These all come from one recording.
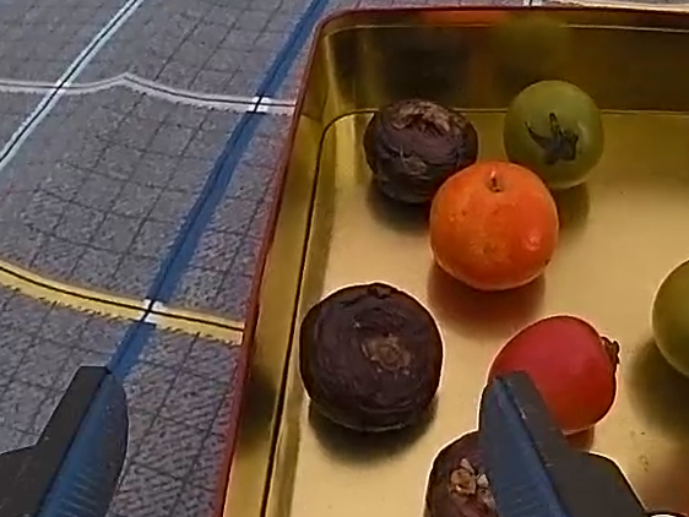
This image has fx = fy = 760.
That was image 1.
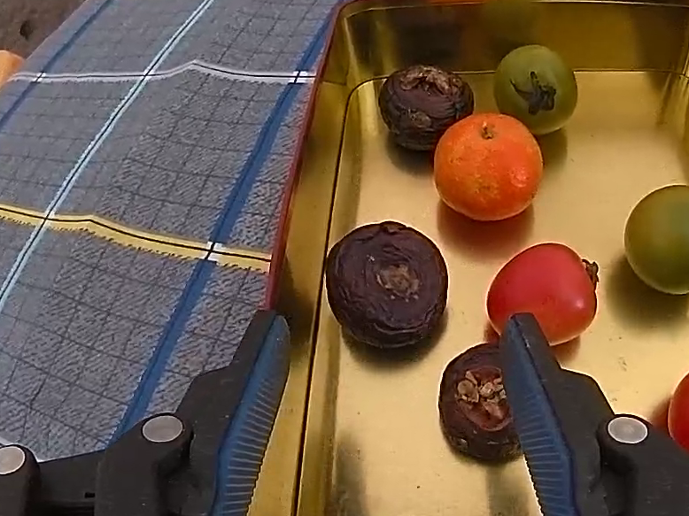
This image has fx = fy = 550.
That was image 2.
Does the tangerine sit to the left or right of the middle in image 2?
right
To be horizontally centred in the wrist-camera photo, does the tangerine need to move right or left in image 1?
left
